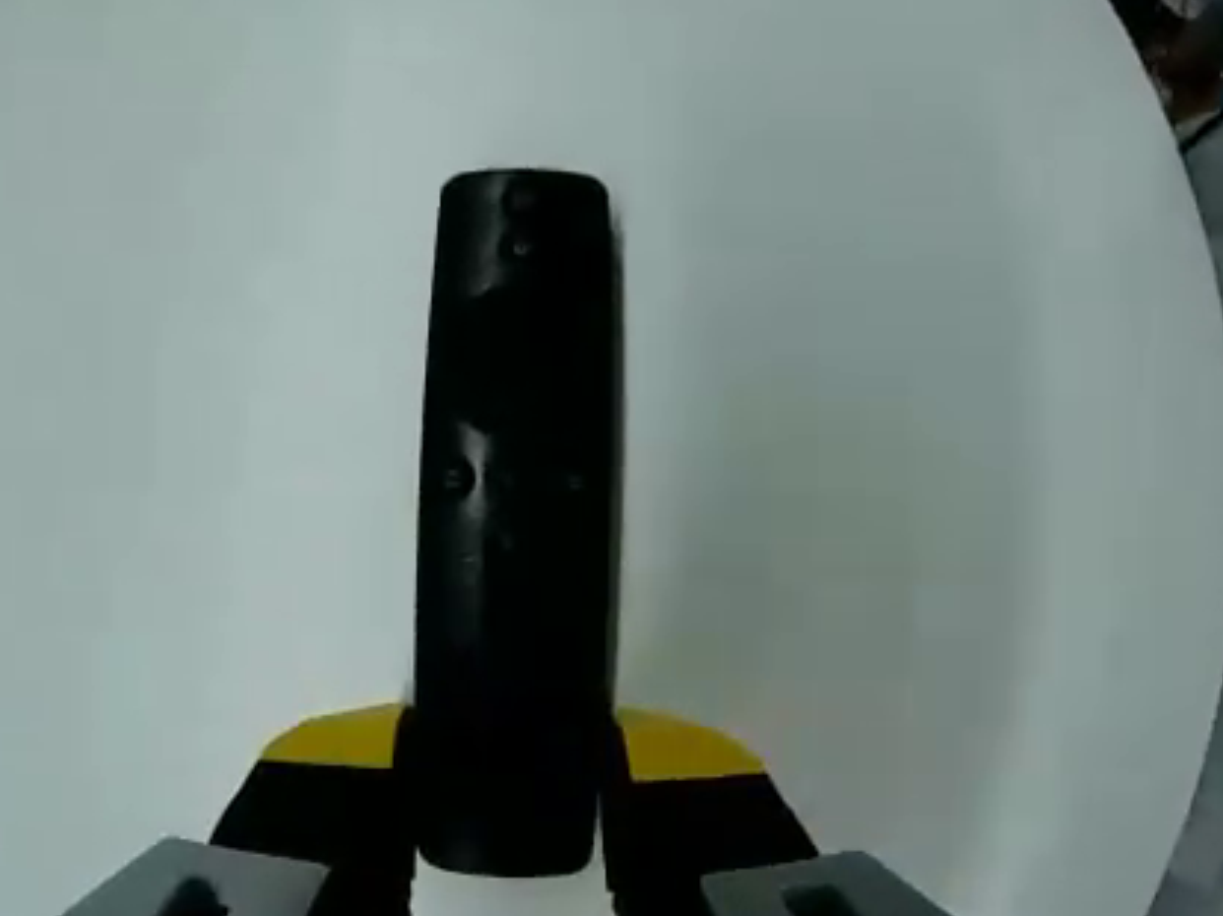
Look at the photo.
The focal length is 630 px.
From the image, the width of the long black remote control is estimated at four centimetres.
